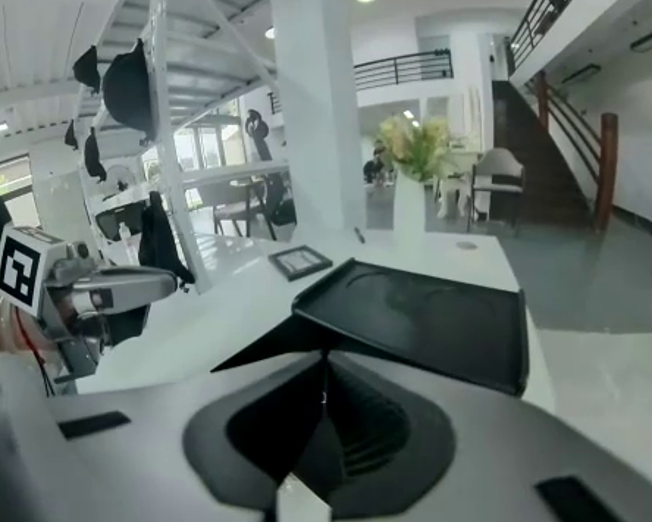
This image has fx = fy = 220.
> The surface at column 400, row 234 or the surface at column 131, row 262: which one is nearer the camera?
the surface at column 400, row 234
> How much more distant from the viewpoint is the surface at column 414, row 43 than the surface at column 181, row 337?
about 3.213 m
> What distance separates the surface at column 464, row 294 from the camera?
about 0.238 m
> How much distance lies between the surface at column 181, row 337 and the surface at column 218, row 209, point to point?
about 1.529 m
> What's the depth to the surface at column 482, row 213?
about 2.109 m
